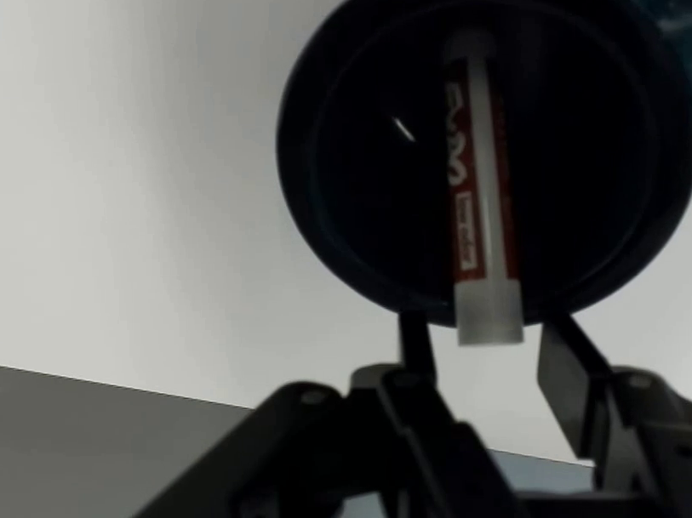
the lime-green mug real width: No lime-green mug in this image
